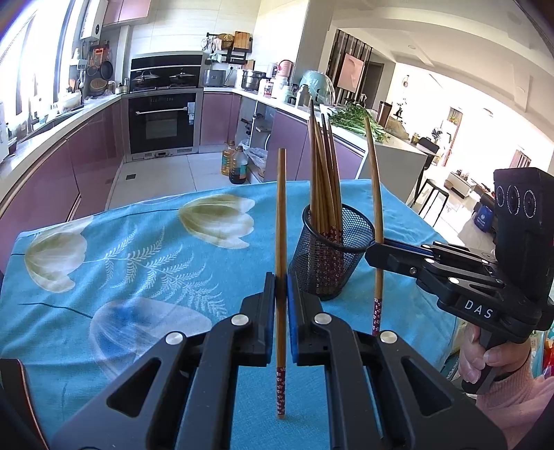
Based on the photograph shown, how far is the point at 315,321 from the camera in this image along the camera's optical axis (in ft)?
0.254

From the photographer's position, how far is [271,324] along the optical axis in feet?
0.268

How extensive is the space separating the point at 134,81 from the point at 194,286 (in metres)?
2.547

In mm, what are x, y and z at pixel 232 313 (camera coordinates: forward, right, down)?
(222, -53, 101)

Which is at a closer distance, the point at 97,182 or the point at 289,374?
the point at 289,374

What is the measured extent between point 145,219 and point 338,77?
3.901 m

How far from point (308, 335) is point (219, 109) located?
2489 millimetres

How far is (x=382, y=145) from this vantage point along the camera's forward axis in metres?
0.774

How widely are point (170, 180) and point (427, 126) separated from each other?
5.860 metres

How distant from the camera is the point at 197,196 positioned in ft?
1.156

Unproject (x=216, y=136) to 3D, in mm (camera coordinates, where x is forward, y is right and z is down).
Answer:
(2283, -731, -1026)

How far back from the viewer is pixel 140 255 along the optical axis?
0.801ft

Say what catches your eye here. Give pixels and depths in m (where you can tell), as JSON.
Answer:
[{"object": "black mesh cup", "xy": [332, 253]}, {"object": "oven", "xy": [161, 121], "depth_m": 1.838}, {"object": "blue flowered tablecloth", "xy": [138, 270], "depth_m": 0.229}]

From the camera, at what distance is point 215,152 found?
2.387 m

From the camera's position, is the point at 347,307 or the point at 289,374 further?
the point at 347,307

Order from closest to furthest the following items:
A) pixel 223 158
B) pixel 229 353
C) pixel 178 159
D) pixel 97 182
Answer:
pixel 229 353 → pixel 97 182 → pixel 223 158 → pixel 178 159

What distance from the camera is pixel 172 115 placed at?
6.093 ft

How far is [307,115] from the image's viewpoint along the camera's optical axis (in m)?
1.023
